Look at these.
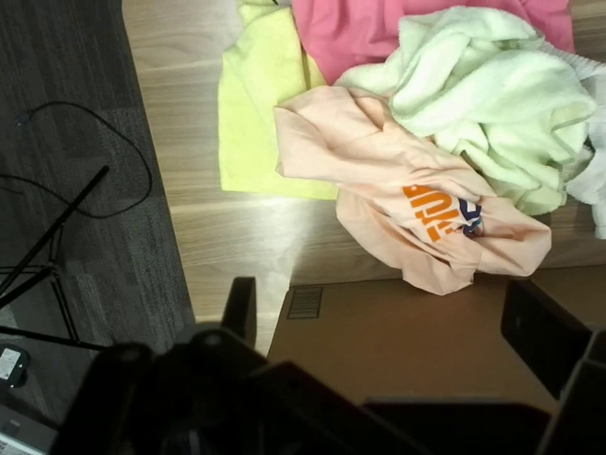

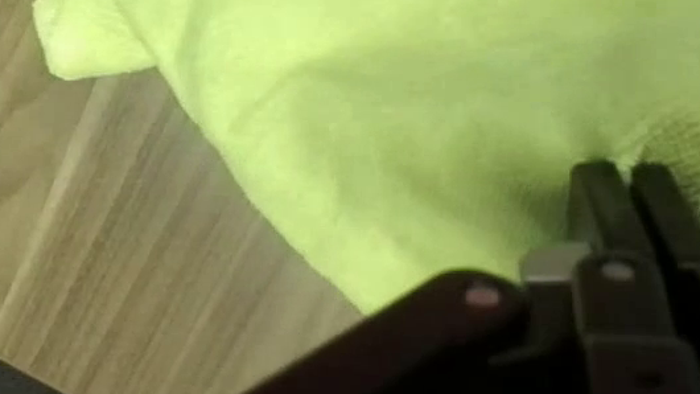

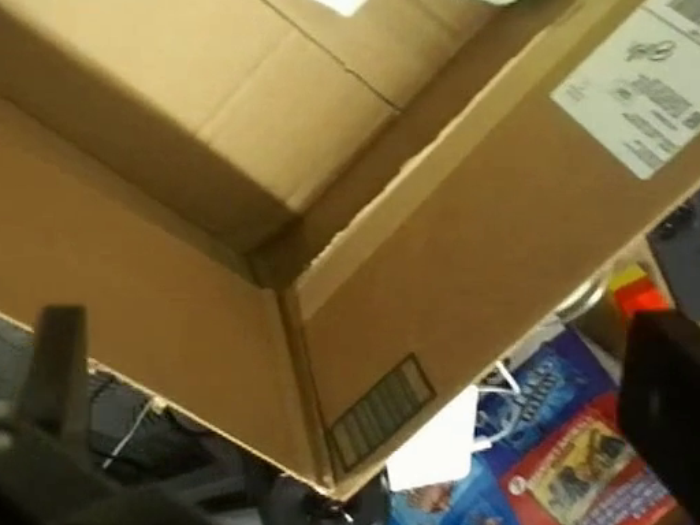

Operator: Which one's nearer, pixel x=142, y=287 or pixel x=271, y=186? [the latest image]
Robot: I'd say pixel x=142, y=287.
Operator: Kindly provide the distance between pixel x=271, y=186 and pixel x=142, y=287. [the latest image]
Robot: I get 20.0 cm.
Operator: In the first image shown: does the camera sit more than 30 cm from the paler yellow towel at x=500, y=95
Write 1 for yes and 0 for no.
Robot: 1
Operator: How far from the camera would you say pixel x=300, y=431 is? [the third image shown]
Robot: Roughly 62.6 cm from the viewpoint.
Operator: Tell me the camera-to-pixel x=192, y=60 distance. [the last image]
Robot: Roughly 70.3 cm.
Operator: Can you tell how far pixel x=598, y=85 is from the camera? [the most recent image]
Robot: 61.8 cm or so.
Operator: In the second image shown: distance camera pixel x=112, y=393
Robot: Its depth is about 37.7 cm.
